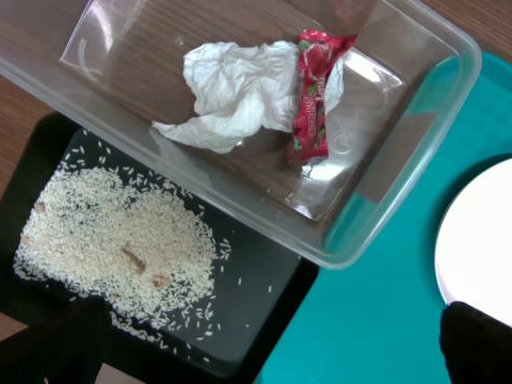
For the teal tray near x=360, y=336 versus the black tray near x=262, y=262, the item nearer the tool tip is the black tray.
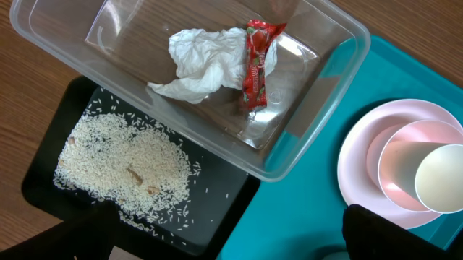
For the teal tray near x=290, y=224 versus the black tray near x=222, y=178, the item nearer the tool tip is the black tray.
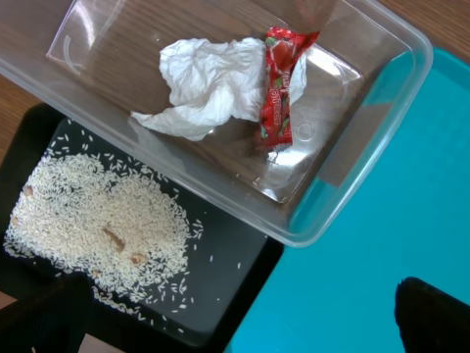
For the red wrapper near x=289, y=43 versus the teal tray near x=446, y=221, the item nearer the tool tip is the red wrapper.
